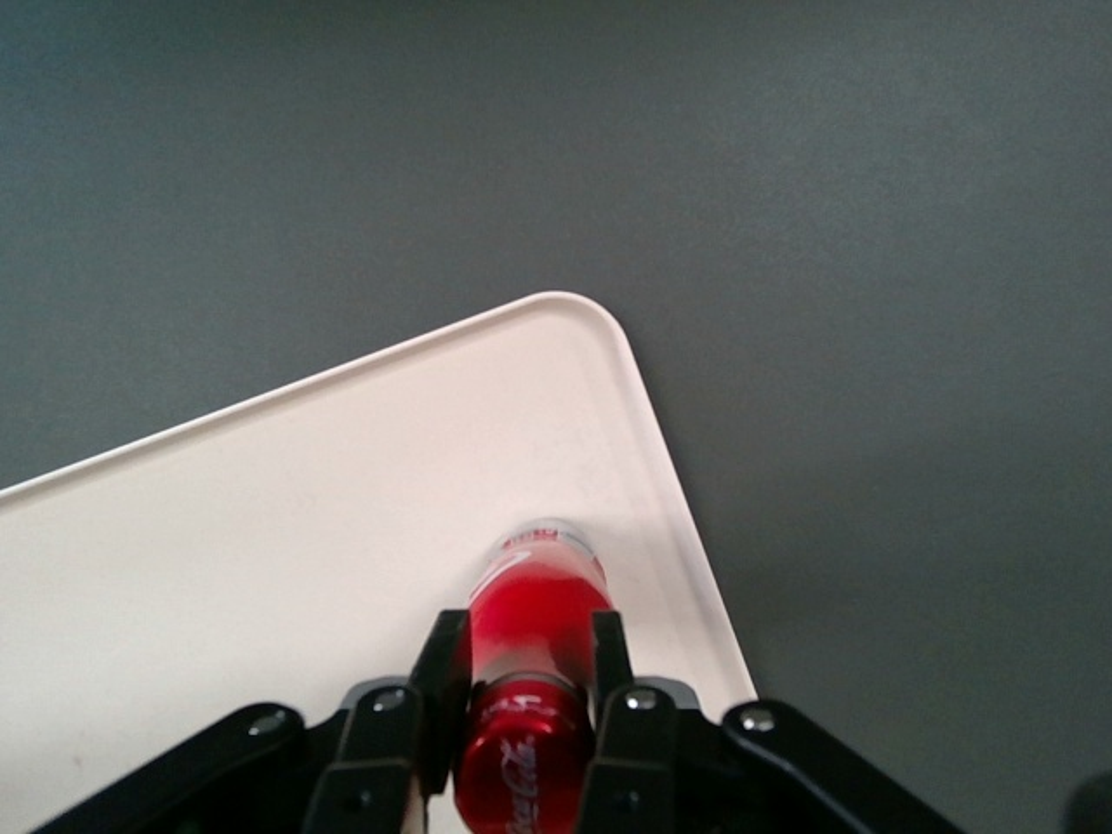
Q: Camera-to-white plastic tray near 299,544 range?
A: Looks like 309 millimetres.
